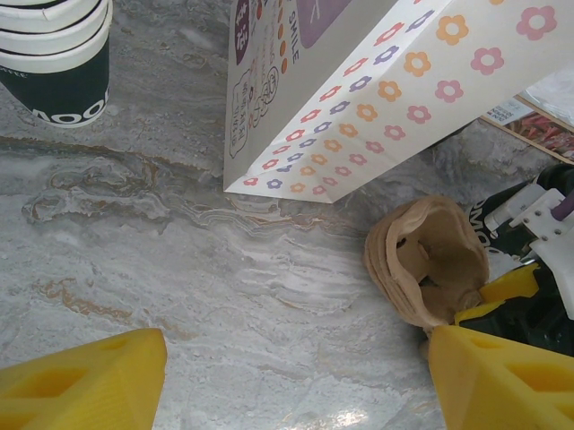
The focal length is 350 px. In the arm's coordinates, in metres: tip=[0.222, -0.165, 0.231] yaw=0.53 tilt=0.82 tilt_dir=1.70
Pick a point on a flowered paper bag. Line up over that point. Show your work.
Flowered paper bag: pixel (359, 81)
Going straight down, the gripper lands at: (194, 329)
Offset right in the image ≈ 0.058 m
Offset up in the image ≈ 0.133 m
Image right, in the arm's axes = (cos(yaw), sin(yaw)) = (cos(0.53), sin(0.53)) = (0.863, 0.506)
Image up, in the arm's axes = (-sin(yaw), cos(yaw)) = (-0.506, 0.863)
Move = offset right × image right + offset up × image up = 0.058 × (0.863, 0.506) + 0.133 × (-0.506, 0.863) = (-0.017, 0.144) m
New position = tip + move = (0.222, -0.165) + (-0.017, 0.144) = (0.205, -0.021) m
Distance to move = √((-0.017)² + 0.144²) = 0.145 m
Lined up before moving (within 0.02 m)? 0.145 ≥ 0.02, so no
